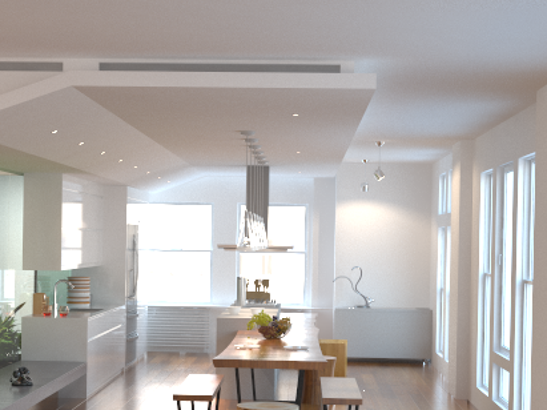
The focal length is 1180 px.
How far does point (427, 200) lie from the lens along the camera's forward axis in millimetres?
16301

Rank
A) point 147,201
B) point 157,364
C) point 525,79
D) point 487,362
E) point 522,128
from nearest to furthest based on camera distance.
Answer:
point 525,79, point 522,128, point 487,362, point 157,364, point 147,201

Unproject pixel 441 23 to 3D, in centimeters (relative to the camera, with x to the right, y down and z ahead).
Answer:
(82, -89, 586)

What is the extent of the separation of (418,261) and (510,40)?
398 inches

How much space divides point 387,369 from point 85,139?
6972 millimetres

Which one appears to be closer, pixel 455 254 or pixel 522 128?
pixel 522 128

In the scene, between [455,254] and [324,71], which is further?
[455,254]

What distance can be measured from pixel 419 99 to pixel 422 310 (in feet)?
24.0

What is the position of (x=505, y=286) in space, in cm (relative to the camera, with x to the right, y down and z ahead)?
(208, 74, 1067)

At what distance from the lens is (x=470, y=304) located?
40.3 feet

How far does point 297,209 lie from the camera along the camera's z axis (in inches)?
670

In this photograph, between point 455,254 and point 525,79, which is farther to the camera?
point 455,254

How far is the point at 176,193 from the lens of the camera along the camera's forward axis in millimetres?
16942

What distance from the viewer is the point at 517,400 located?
9.66 m

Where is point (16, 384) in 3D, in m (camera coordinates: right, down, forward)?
(-2.15, 1.50, 9.77)

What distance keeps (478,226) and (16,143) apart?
523 centimetres

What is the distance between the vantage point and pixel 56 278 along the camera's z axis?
13.5 metres

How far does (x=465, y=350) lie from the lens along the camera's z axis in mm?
12340

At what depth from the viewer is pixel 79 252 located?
12785mm

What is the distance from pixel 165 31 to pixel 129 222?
857 cm

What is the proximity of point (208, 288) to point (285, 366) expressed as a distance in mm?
8006

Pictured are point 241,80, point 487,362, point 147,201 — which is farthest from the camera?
point 147,201

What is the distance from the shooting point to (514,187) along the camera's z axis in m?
9.88
